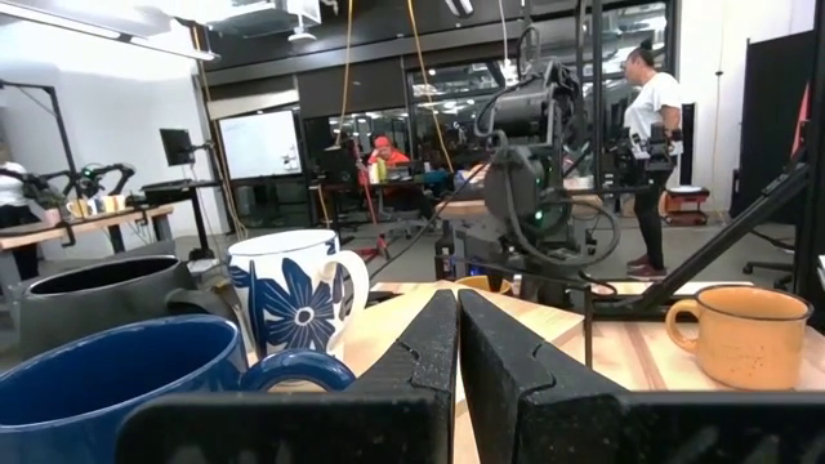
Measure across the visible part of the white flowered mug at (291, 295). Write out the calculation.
Actual span: about 8.6 cm
Edge pixels: (239, 295), (366, 295)
Span in pixels = 366 - 239 = 127 px
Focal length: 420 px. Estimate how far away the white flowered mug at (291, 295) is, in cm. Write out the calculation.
Distance from the camera = focal length * actual span / span in pixels = 420 * 8.6 / 127 = 28.4 cm
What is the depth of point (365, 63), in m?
4.83
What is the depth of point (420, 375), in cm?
6.2
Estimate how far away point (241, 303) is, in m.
0.27
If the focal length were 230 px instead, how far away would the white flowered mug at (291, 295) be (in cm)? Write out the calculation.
Distance from the camera = focal length * actual span / span in pixels = 230 * 8.6 / 127 = 15.6 cm
